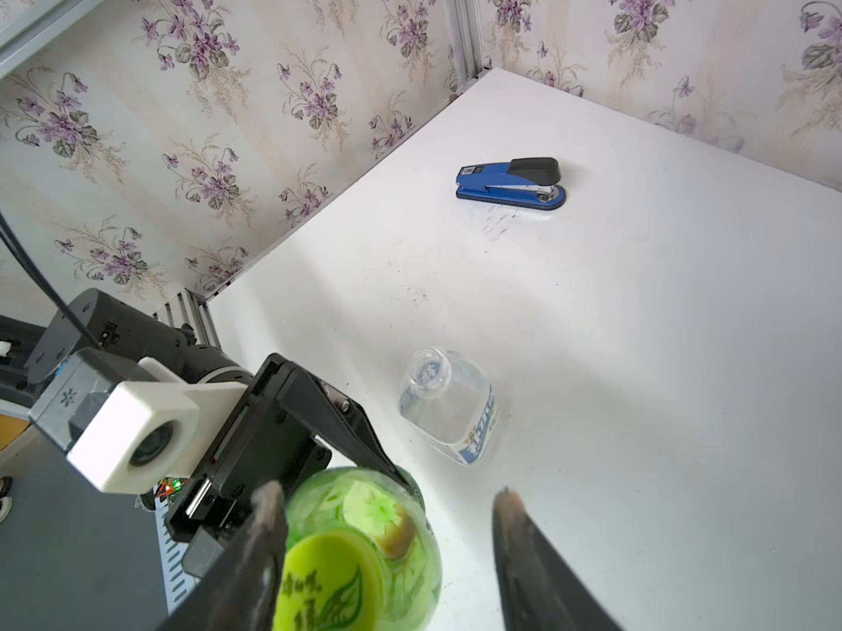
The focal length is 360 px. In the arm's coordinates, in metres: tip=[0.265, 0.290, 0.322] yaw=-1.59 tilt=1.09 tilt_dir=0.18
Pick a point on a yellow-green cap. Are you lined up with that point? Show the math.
Yellow-green cap: pixel (329, 596)
Going straight down, the gripper lands at: (500, 552)
Error right in the picture ≈ -0.016 m
Error up in the picture ≈ -0.016 m
Picture right, in the arm's axes = (cos(yaw), sin(yaw)) = (cos(-1.59), sin(-1.59)) = (-0.019, -1.000)
Picture up, in the arm's axes = (-sin(yaw), cos(yaw)) = (1.000, -0.019)
Move = error right × picture right + error up × picture up = -0.016 × (-0.019, -1.000) + (-0.016) × (1.000, -0.019) = (-0.016, 0.016) m
Goal = tip + move = (0.265, 0.290) + (-0.016, 0.016) = (0.249, 0.306) m
Distance to move = √((-0.016)² + 0.016²) = 0.023 m
Lined up (within 0.02 m)? 0.023 ≥ 0.02, so no
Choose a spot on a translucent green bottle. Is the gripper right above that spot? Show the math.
Translucent green bottle: pixel (362, 580)
Going straight down, the gripper lands at: (500, 552)
Error right in the picture ≈ -0.009 m
Error up in the picture ≈ -0.013 m
Picture right, in the arm's axes = (cos(yaw), sin(yaw)) = (cos(-1.59), sin(-1.59)) = (-0.019, -1.000)
Picture up, in the arm's axes = (-sin(yaw), cos(yaw)) = (1.000, -0.019)
Move = error right × picture right + error up × picture up = -0.009 × (-0.019, -1.000) + (-0.013) × (1.000, -0.019) = (-0.013, 0.009) m
Goal = tip + move = (0.265, 0.290) + (-0.013, 0.009) = (0.252, 0.299) m
Distance to move = √((-0.013)² + 0.009²) = 0.016 m
Lined up (within 0.02 m)? 0.016 < 0.02, so yes
